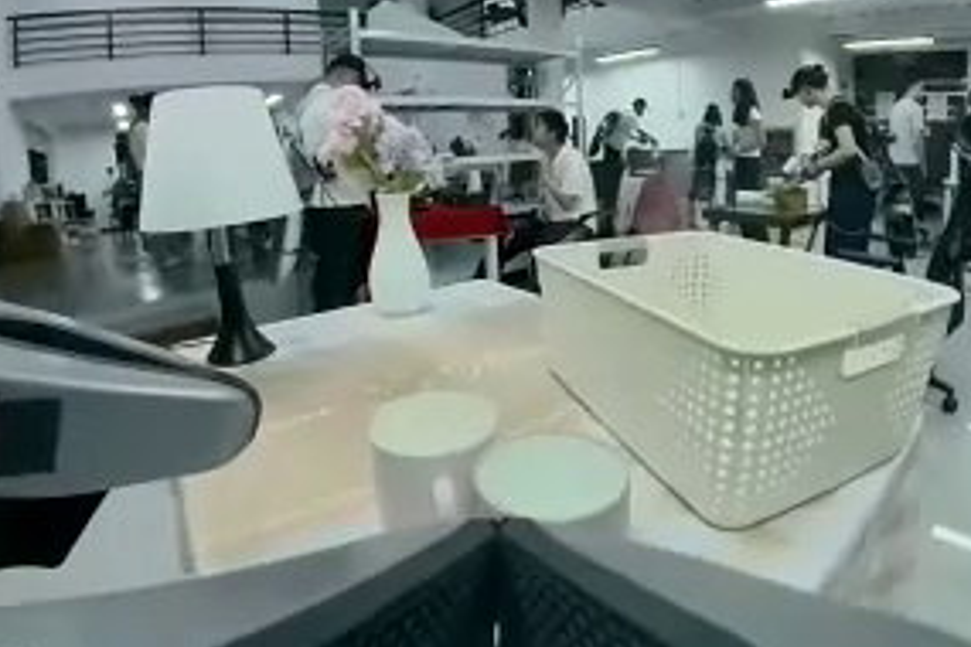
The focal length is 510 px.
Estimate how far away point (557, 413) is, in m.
0.500
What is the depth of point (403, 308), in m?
0.831
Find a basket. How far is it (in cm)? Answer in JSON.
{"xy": [764, 372], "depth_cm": 27.8}
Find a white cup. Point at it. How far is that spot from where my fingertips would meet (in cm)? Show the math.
Where the fingertips would meet: at (480, 516), depth ≈ 10.7 cm
White cup: at (560, 481), depth ≈ 25.0 cm
Ahead = object depth - fingertip depth = 25.0 - 10.7 = 14.3 cm
Right of the fingertips ≈ 3.2 cm
Down from the fingertips ≈ 5.2 cm
Total distance = √(ahead² + right² + down²) = √(14.3² + 3.2² + 5.2²) = 15.5 cm
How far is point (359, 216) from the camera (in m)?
2.800
